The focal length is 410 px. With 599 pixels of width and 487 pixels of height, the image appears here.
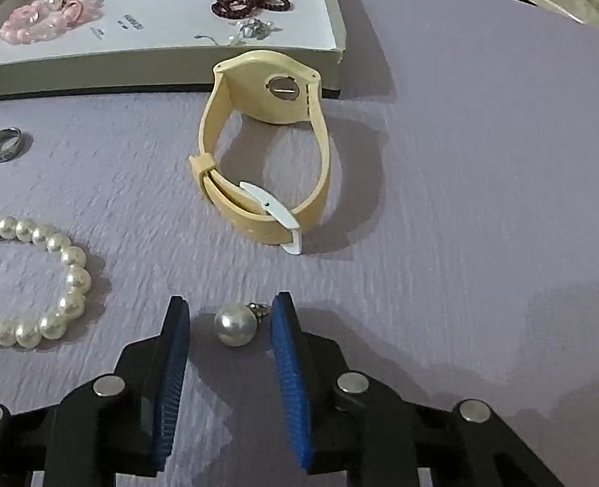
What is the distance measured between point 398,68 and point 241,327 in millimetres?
189

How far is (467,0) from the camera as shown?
33.2cm

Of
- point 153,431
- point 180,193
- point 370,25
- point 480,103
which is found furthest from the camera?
point 370,25

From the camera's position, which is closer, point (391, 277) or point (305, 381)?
point (305, 381)

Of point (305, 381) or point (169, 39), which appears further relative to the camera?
point (169, 39)

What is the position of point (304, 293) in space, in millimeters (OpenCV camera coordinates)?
(2, 17, 141)

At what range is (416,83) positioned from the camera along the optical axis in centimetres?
22.2

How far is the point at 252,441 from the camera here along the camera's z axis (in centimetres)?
11.1

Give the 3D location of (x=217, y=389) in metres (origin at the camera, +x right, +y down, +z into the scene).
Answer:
(-0.024, 0.045, 0.118)

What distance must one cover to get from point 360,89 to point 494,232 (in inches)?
4.20

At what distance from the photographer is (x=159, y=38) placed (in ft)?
0.753

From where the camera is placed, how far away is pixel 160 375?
0.079 meters

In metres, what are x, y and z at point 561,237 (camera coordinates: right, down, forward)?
(0.127, 0.001, 0.166)

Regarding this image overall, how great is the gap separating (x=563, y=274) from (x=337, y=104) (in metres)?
0.141

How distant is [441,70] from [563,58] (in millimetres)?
170

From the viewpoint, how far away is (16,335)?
112 mm

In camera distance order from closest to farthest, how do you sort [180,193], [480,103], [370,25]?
1. [180,193]
2. [480,103]
3. [370,25]

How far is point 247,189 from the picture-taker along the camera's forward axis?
13.7 centimetres

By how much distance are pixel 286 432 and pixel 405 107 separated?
171 mm

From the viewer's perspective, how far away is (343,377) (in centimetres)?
7.9

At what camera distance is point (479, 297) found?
14.5cm

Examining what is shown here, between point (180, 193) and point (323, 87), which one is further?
point (323, 87)

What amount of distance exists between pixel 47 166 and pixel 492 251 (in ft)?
0.668
